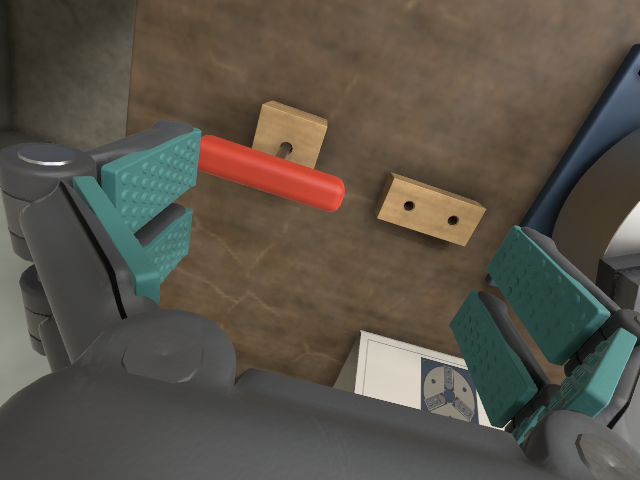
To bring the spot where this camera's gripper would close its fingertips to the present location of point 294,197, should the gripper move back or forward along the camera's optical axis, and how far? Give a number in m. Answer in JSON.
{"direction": "forward", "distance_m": 0.056}

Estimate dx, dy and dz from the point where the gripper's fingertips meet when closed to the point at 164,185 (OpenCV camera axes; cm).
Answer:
(-5.2, -1.5, -3.3)

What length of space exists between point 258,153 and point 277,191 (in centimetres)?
2.3

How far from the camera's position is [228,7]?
0.864ft

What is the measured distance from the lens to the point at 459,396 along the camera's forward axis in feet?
1.243

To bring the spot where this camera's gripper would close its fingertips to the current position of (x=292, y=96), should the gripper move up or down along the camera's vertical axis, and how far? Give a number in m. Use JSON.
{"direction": "up", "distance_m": 0.122}

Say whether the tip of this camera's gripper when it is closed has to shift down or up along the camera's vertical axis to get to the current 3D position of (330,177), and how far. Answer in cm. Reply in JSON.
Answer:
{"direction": "up", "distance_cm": 3.4}

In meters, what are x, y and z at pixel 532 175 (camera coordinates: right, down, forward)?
(0.197, -0.060, 0.314)

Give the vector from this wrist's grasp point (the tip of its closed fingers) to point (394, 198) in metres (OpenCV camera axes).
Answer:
(0.059, -0.037, 0.175)

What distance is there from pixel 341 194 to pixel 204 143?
0.249ft

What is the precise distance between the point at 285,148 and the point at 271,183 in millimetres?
73

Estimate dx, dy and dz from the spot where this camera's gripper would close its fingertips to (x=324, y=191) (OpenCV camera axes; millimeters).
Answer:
(-6, -26, 53)

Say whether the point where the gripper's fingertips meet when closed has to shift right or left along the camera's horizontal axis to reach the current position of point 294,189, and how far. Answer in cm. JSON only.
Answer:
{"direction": "left", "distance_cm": 2.2}

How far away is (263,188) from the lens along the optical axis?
183mm

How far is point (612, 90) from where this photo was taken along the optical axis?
273 millimetres

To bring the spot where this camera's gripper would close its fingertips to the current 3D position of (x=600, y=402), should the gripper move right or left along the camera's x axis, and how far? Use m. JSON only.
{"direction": "right", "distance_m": 0.037}

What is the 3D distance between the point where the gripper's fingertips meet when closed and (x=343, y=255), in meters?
0.226

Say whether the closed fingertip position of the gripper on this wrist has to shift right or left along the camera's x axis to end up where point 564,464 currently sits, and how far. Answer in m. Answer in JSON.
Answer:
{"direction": "right", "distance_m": 0.021}

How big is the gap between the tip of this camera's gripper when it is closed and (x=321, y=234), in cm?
21.6

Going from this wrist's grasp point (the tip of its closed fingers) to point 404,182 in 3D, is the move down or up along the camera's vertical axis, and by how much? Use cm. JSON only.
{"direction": "up", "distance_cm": 5.0}
